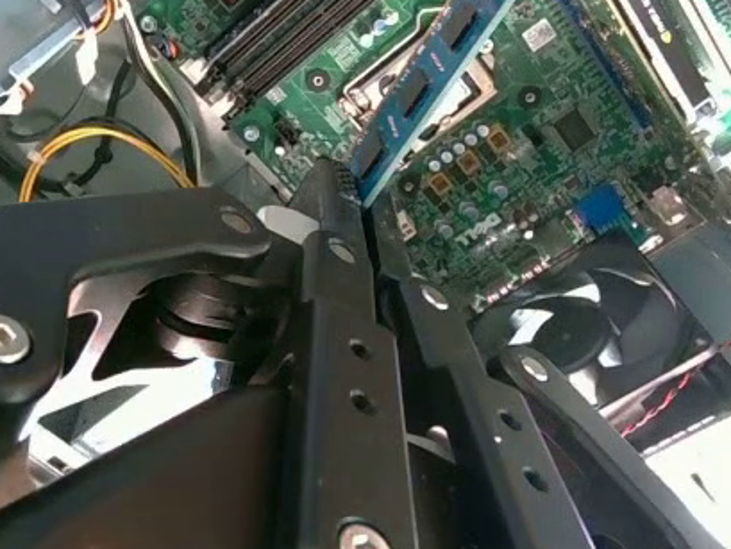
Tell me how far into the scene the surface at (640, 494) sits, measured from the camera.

100 mm

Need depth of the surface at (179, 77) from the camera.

339 mm

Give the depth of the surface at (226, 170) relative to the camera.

375 mm

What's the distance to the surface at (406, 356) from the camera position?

112 mm

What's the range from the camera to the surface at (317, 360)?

90 mm

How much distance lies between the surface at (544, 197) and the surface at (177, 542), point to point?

350 mm

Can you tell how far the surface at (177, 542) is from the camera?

66 mm

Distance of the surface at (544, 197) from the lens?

390 mm

